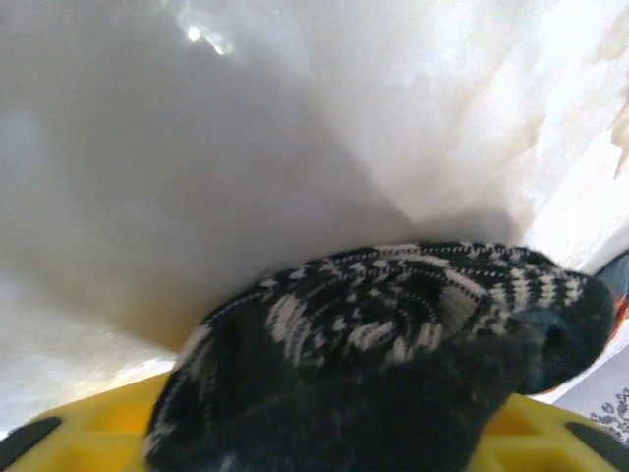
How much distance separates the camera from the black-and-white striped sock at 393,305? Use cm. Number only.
6.7
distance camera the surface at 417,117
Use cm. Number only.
7.1
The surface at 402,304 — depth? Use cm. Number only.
6.7
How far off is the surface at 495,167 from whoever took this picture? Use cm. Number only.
9.4
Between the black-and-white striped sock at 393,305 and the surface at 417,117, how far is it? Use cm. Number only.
3.4
